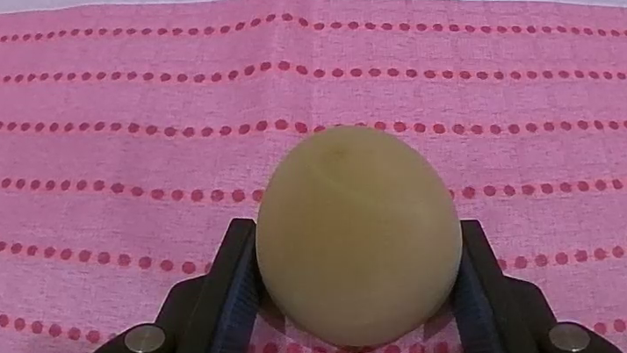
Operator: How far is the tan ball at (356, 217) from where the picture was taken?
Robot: 9.5cm.
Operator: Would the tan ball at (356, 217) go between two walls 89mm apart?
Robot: Yep.
